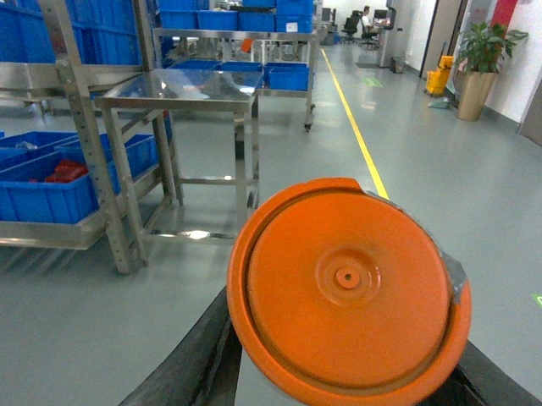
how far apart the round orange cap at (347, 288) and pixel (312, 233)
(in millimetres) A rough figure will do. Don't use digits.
Thirteen millimetres.
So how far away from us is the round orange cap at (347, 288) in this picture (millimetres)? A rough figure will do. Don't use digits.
Sixty-seven millimetres.
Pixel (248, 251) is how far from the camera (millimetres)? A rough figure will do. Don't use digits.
Sixty-eight millimetres.
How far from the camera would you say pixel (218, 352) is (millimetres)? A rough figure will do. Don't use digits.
Sixty-eight millimetres.
